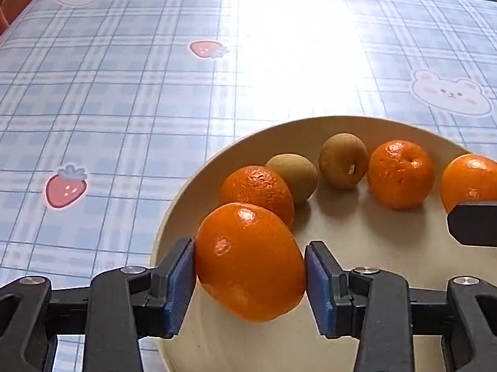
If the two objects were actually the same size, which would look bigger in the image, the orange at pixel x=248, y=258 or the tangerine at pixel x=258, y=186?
the orange

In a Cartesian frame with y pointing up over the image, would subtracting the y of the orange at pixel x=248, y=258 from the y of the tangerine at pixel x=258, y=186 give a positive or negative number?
positive

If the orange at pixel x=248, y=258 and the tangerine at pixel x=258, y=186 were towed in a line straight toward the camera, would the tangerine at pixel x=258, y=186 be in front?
no

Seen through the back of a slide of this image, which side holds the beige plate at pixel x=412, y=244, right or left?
left

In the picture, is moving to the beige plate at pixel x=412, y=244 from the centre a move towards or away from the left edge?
away from

